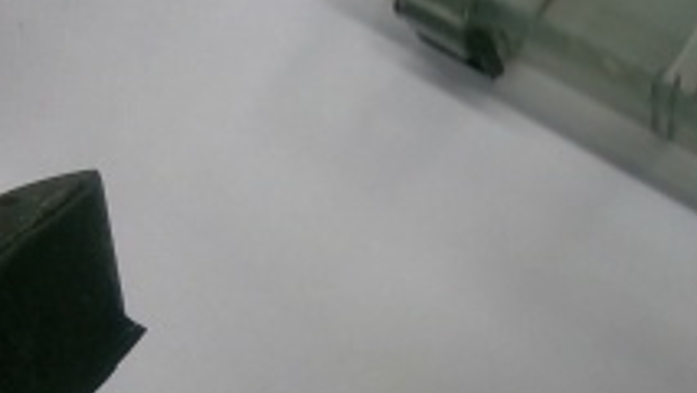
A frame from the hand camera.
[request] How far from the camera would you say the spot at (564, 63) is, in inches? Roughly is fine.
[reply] Looks like 7 in.
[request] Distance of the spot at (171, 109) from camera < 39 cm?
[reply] Yes.
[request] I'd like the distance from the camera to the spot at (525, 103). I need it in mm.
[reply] It's about 192 mm away.
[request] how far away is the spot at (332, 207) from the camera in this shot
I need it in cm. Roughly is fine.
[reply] I'd estimate 21 cm.
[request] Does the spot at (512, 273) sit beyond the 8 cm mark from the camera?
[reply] Yes.
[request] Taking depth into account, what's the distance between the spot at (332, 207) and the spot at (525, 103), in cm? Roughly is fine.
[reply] That's roughly 6 cm.
